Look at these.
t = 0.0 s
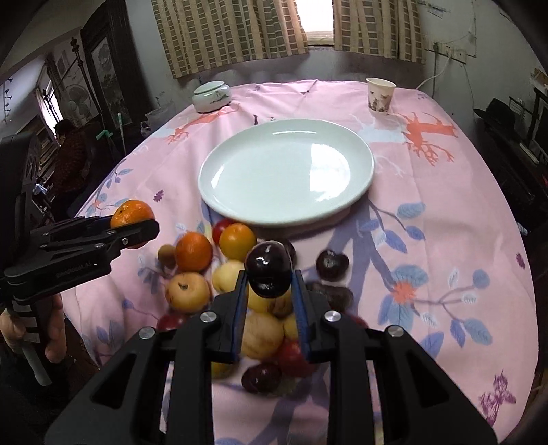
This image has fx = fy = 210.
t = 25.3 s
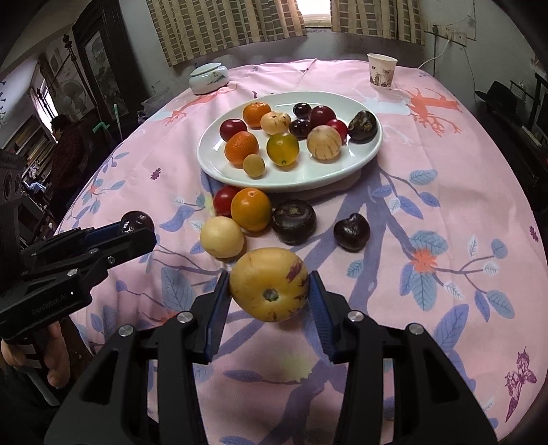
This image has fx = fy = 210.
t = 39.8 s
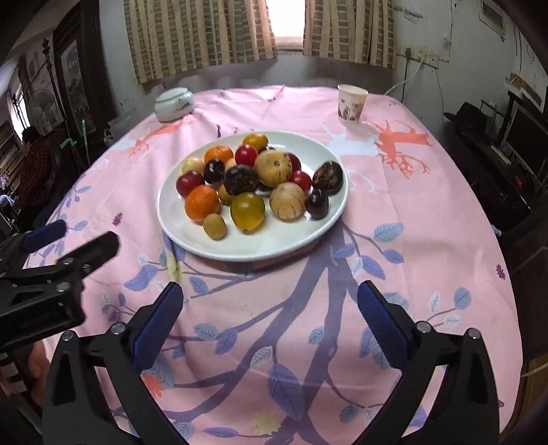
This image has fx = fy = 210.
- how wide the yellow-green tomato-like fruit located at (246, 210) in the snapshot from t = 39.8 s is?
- approximately 3.9 centimetres
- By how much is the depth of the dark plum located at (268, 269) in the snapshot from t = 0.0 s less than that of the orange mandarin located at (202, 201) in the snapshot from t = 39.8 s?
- 12.5 centimetres
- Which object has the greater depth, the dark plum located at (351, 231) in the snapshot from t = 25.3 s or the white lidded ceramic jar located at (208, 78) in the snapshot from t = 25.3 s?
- the white lidded ceramic jar
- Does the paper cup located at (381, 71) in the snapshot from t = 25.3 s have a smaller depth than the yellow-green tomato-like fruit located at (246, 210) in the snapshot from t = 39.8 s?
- no
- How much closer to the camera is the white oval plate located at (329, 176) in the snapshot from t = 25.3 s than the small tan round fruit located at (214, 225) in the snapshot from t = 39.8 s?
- 4.2 centimetres
